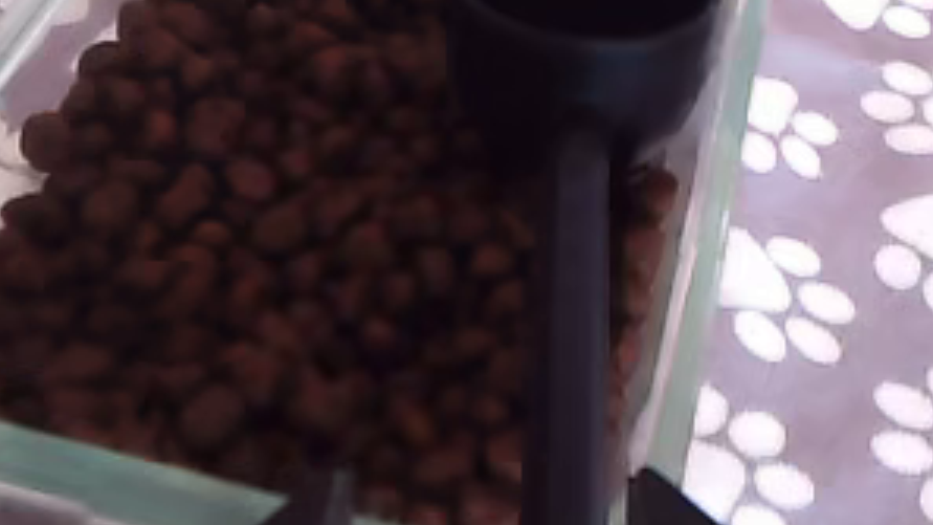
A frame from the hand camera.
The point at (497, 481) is 4.6 centimetres above the table.
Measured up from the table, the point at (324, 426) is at 4.5 centimetres.
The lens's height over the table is 20.9 centimetres.
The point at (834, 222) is 0.0 centimetres above the table.
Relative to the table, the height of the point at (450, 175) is 3.5 centimetres.
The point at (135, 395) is 4.4 centimetres above the table.
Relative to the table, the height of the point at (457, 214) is 4.0 centimetres.
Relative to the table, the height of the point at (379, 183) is 3.8 centimetres.
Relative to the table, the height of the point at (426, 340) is 3.5 centimetres.
